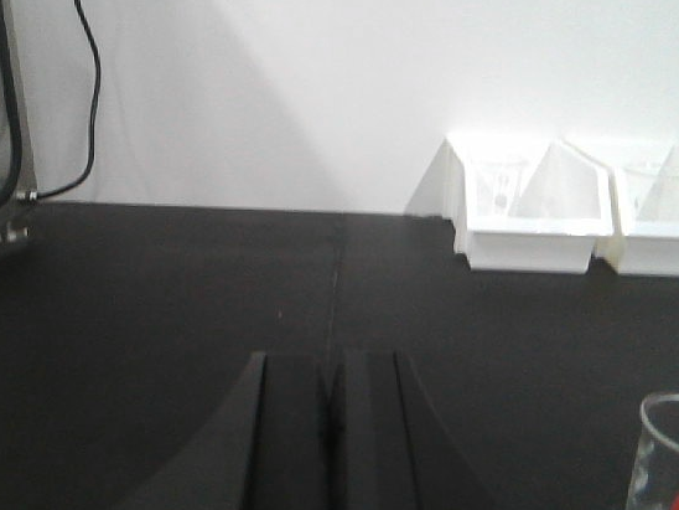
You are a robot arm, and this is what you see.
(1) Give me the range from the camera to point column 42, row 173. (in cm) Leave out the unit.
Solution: 88.4
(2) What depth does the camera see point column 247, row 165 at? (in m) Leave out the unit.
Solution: 0.875
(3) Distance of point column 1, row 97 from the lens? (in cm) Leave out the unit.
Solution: 69.1
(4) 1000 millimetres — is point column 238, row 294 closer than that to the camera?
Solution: yes
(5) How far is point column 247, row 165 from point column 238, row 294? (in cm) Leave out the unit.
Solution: 31.2
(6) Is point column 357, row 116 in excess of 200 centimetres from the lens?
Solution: no
